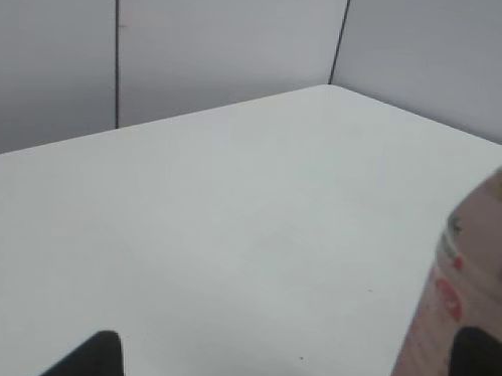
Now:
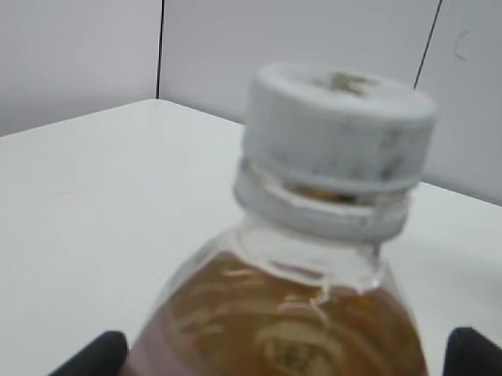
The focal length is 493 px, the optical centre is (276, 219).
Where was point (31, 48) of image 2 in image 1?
[240, 36]
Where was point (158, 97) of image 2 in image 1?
[331, 83]
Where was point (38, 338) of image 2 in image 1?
[268, 256]
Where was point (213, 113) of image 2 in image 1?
[380, 99]
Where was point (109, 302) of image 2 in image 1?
[313, 240]
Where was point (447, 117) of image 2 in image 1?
out of view
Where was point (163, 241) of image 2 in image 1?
[349, 201]
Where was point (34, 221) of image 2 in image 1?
[250, 175]
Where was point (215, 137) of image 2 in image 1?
[384, 120]
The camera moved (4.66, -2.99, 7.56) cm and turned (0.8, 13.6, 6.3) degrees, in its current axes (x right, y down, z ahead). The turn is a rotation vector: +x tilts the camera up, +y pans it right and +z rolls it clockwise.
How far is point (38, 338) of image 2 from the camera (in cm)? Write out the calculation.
Match in image 1: (268, 256)
Lens distortion: small
With the camera's turn undone = (268, 256) rotated by (-0.8, -13.6, -6.3) degrees = (153, 272)
Parallax in x = 153 - 38 = 115 px
Pixels from centre = 153 - 276 = -123 px
Depth = (focal length · move right - pixels from centre · move ahead) / parallax = (493 · 4.66 - (-123) · 7.56) / 115 = (2297.38 - (-929.88)) / 115 = 3227.26 / 115 = 28.1 cm
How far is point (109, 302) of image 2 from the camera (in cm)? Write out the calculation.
Match in image 1: (313, 240)
Lens distortion: small
With the camera's turn undone = (313, 240) rotated by (-0.8, -13.6, -6.3) degrees = (198, 249)
Parallax in x = 198 - 109 = 89 px
Pixels from centre = 198 - 276 = -78 px
Depth = (focal length · move right - pixels from centre · move ahead) / parallax = (493 · 4.66 - (-78) · 7.56) / 89 = (2297.38 - (-589.68)) / 89 = 2887.06 / 89 = 32.4 cm
